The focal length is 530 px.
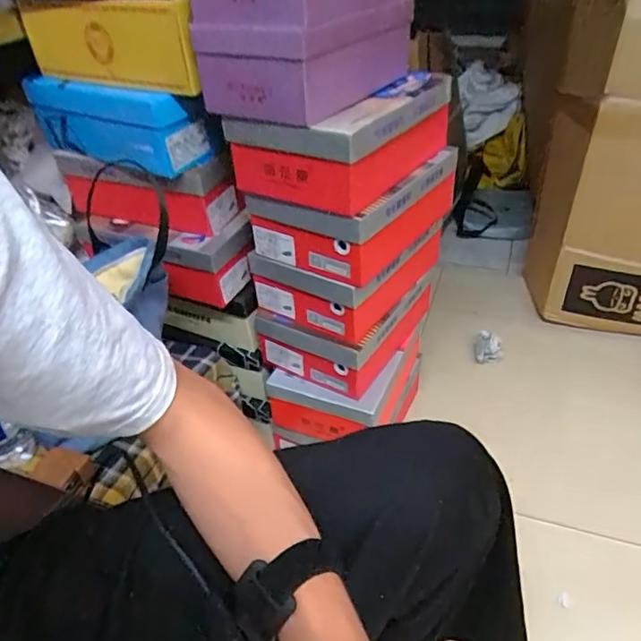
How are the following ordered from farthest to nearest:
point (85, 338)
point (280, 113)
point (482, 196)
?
point (482, 196) → point (280, 113) → point (85, 338)

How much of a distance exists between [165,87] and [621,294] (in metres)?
1.032

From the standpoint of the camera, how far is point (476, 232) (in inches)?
65.92

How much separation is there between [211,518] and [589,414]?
3.596 feet

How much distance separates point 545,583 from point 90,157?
3.256ft

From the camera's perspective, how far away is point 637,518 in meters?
1.123

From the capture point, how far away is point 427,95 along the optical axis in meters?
0.759

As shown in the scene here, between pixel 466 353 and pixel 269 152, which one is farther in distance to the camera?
pixel 466 353

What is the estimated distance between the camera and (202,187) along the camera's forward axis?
85.0cm

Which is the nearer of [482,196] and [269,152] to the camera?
[269,152]

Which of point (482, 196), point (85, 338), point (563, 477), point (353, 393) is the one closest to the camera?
point (85, 338)

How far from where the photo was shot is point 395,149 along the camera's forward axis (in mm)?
689

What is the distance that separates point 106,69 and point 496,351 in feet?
3.152

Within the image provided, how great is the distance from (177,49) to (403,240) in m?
0.413

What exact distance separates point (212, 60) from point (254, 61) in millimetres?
70

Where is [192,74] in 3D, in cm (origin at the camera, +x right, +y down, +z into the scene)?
(-17.4, -33.2, 71.6)

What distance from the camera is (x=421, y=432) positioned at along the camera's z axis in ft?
1.326

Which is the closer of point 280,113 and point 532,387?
point 280,113

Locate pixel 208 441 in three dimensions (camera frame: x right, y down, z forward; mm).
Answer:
(-73, 78, 343)

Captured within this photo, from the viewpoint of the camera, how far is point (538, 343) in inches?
49.27

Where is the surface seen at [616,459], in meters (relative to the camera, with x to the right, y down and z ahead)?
(0.649, 0.305, 1.161)

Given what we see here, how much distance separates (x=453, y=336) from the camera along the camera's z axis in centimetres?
126.5

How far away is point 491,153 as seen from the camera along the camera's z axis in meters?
1.752
